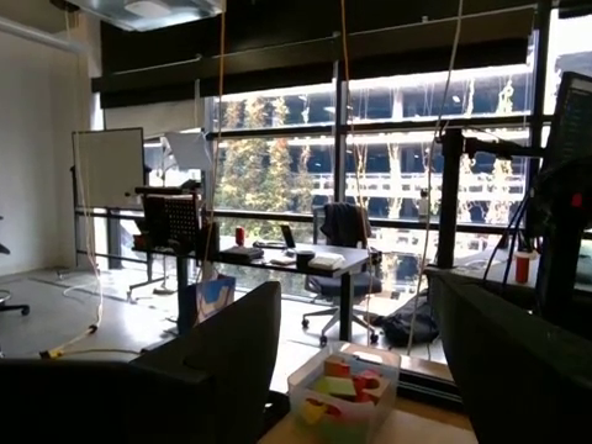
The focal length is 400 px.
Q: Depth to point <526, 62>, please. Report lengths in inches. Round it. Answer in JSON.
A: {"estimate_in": 114}
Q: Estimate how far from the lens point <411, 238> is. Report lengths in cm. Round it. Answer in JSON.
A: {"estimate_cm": 331}
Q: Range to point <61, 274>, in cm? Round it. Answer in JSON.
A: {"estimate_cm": 498}
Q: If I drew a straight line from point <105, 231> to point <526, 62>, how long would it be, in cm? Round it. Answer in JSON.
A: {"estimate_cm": 475}
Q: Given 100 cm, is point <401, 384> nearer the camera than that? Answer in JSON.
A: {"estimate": true}
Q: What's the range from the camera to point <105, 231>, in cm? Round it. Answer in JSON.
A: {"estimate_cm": 498}
